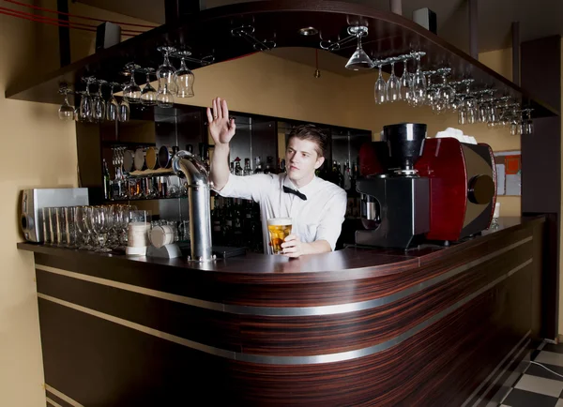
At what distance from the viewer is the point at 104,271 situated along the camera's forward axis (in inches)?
93.4

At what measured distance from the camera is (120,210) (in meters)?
2.66

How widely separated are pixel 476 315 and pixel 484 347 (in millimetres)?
303

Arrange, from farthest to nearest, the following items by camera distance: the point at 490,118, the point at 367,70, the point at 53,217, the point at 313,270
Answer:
the point at 367,70 → the point at 490,118 → the point at 53,217 → the point at 313,270

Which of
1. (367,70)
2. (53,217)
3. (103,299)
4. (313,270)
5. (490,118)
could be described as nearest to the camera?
(313,270)

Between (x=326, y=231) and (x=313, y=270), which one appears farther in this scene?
(x=326, y=231)

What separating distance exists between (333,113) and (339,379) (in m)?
4.71

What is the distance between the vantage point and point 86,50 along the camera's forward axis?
3.48m

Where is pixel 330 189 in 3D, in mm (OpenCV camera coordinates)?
(302, -83, 2715)

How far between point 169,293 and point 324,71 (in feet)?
14.9

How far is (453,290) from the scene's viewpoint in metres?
2.36

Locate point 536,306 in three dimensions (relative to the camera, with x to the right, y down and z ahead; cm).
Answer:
(239, 96, 416)

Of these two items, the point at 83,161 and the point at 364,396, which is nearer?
the point at 364,396

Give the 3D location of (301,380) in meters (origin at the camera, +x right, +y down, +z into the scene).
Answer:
(0.08, 0.68, 1.71)

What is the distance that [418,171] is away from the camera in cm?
232

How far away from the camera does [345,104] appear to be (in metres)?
6.21

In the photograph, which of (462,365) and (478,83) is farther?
(478,83)

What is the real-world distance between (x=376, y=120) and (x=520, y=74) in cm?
182

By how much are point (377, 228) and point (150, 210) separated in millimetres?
2161

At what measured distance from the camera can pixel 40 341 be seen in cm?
314

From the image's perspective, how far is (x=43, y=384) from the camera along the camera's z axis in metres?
3.13

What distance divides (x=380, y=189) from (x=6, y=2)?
283 centimetres

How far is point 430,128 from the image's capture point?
5.41 metres
